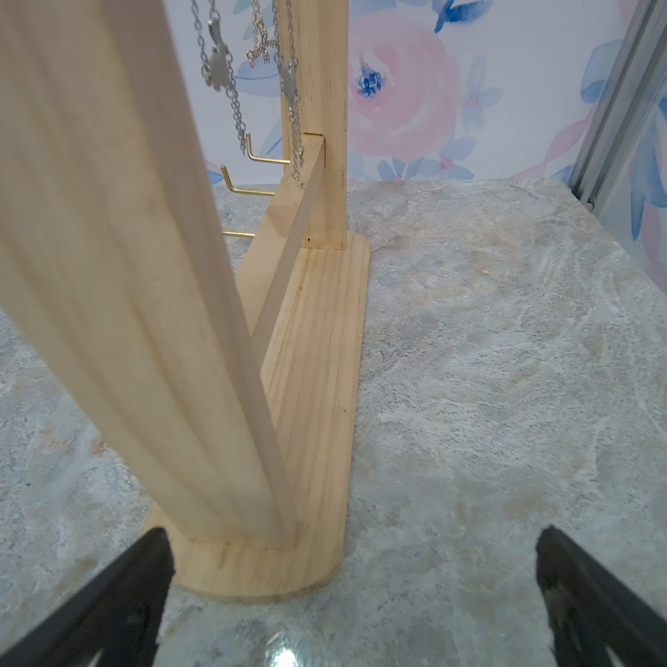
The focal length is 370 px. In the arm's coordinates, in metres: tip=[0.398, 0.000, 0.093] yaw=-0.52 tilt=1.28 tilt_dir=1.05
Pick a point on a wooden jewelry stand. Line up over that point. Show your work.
Wooden jewelry stand: pixel (25, 107)
Going straight down, the gripper lands at: (358, 625)
Gap right in the picture ~ -0.048 m
Gap up in the picture ~ 0.022 m
Picture right, in the arm's axes = (cos(yaw), sin(yaw)) = (cos(-0.52), sin(-0.52)) = (0.868, -0.497)
Picture up, in the arm's axes = (-sin(yaw), cos(yaw)) = (0.497, 0.868)
Move = gap right * picture right + gap up * picture up = -0.048 * (0.868, -0.497) + 0.022 * (0.497, 0.868) = (-0.031, 0.043) m
Target = tip + move = (0.398, 0.000) + (-0.031, 0.043) = (0.367, 0.043) m
Distance to move = sqrt((-0.031)**2 + 0.043**2) = 0.053 m
Lined up before moving (within 0.02 m)? 0.053 >= 0.02, so no
